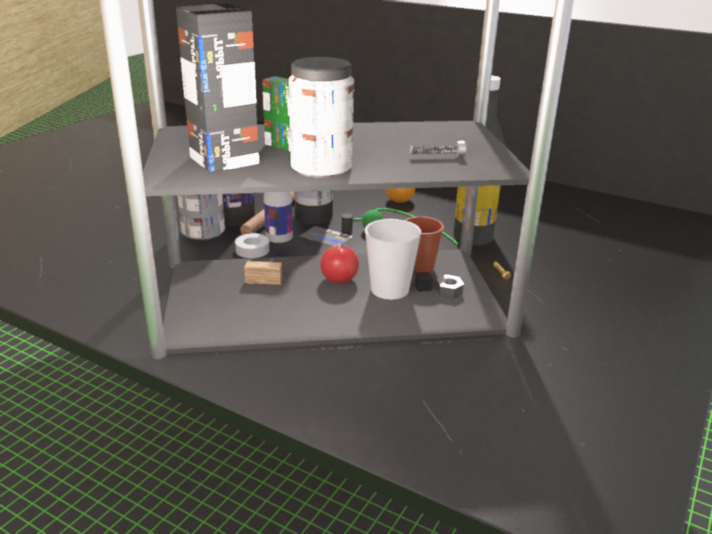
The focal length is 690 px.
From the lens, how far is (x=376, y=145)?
1.025m

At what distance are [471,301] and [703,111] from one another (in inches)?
26.70

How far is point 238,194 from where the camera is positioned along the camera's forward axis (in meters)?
1.319

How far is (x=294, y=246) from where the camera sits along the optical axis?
1.277m

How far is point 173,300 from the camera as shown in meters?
1.085

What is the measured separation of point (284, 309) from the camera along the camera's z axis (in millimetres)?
1070

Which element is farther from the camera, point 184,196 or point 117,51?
point 184,196

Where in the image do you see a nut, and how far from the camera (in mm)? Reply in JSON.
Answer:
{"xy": [449, 287], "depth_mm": 1100}

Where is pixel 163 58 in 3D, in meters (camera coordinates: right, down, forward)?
(-0.568, -0.615, 2.045)

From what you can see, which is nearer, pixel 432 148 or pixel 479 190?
pixel 432 148

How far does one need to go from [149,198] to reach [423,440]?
34.83 inches

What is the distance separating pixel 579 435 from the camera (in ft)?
2.776

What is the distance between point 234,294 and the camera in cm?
110.6

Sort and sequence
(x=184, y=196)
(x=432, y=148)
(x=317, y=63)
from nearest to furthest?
(x=317, y=63), (x=432, y=148), (x=184, y=196)

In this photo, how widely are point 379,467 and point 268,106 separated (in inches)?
20.44

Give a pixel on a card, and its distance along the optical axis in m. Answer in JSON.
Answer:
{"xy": [326, 236], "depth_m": 1.314}

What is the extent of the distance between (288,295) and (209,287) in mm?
131

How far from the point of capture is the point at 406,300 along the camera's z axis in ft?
3.612

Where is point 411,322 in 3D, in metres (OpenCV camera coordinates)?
(0.084, 0.084, 1.045)

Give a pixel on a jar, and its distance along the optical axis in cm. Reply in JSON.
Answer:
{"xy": [321, 117], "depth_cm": 86.1}
